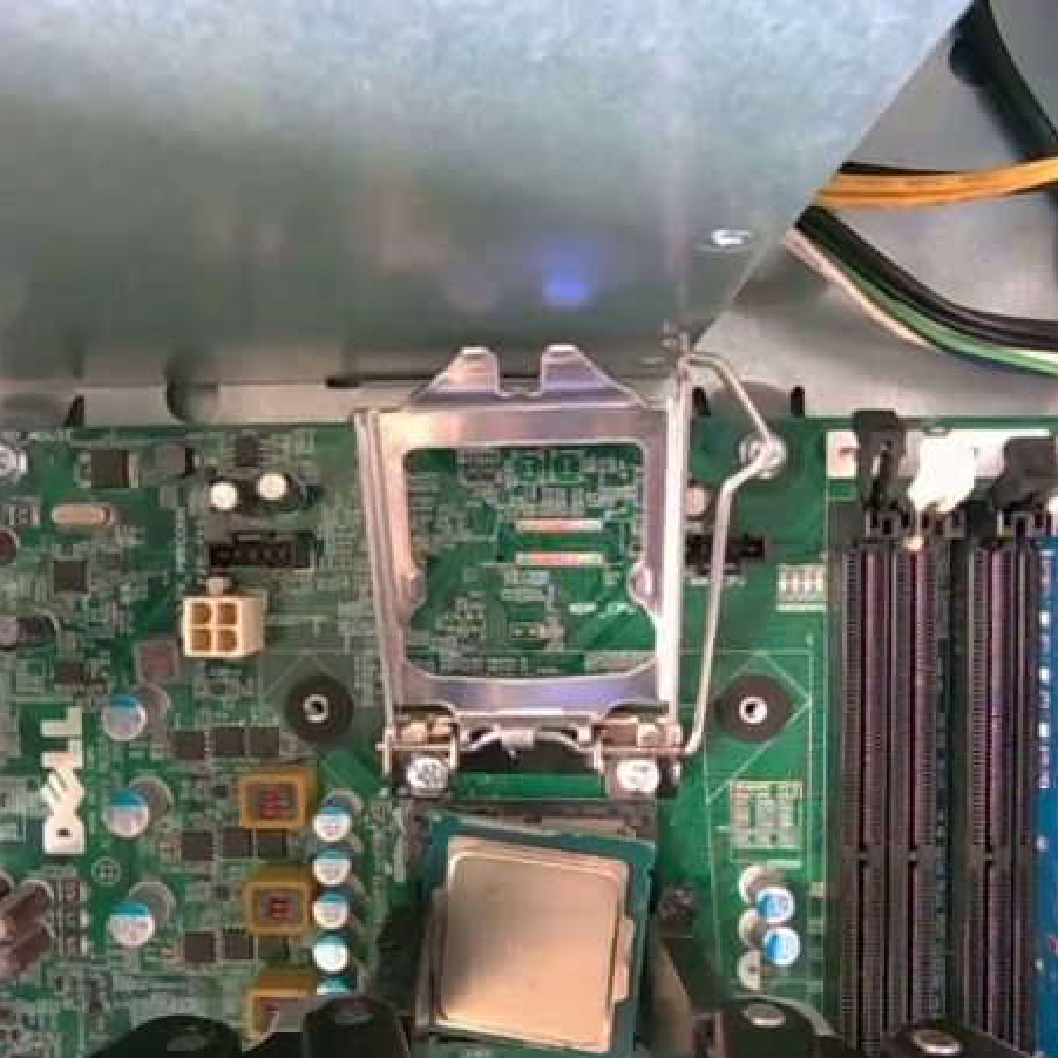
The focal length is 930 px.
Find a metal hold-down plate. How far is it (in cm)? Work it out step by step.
Pixel: (575, 404)
Edge pixels: (372, 560), (682, 553)
Apparent size = sqrt((682 - 372)**2 + (560 - 553)**2) = 310 px
Real size ~ 4.7 cm
Depth = focal length * real size / apparent size = 930 * 4.7 / 310 = 14.1 cm
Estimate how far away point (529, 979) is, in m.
0.153
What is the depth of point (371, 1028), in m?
0.098
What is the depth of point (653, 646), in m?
0.159
